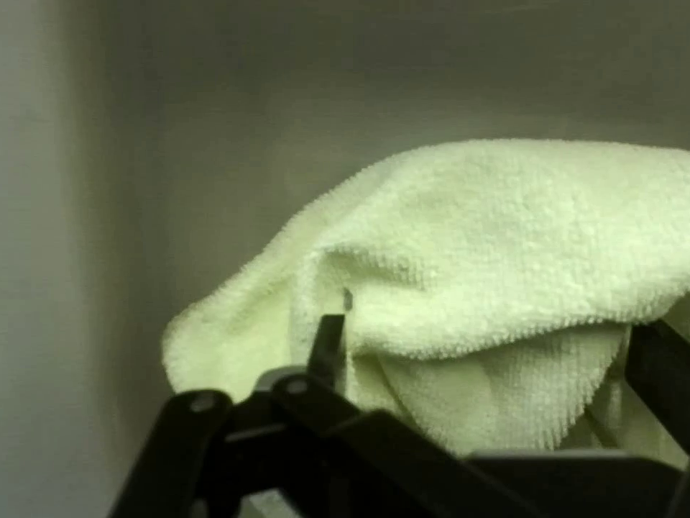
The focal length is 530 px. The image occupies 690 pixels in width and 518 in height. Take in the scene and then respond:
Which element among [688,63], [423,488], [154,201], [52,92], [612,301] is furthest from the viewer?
[154,201]

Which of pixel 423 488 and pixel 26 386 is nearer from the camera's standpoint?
pixel 423 488

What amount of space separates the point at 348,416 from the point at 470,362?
6.7 centimetres

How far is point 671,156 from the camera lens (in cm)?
14.0

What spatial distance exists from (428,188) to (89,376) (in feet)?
0.557

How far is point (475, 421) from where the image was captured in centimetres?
15.7

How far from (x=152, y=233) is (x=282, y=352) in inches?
2.91

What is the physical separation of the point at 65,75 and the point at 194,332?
97 millimetres

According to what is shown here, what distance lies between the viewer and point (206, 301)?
200 mm

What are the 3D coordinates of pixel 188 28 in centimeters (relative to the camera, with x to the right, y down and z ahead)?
(-5.1, -7.5, 17.8)

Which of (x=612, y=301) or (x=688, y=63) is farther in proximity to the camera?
(x=688, y=63)

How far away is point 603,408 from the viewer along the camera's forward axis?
0.521 ft

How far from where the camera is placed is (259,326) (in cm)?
18.9

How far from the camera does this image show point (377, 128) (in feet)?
0.591

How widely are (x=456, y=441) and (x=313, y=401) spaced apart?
0.220ft

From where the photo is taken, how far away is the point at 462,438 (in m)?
0.157

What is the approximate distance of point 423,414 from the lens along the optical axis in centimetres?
15.9

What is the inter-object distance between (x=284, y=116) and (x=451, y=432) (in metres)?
0.118

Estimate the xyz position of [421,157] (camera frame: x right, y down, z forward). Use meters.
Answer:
(0.023, -0.030, 0.157)

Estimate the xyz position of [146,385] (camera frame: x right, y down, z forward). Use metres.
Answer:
(-0.088, 0.056, 0.244)

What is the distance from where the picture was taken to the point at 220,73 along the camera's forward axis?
0.182 meters

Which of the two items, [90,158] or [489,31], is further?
[90,158]

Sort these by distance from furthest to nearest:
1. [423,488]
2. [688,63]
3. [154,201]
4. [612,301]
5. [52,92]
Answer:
1. [154,201]
2. [52,92]
3. [688,63]
4. [612,301]
5. [423,488]
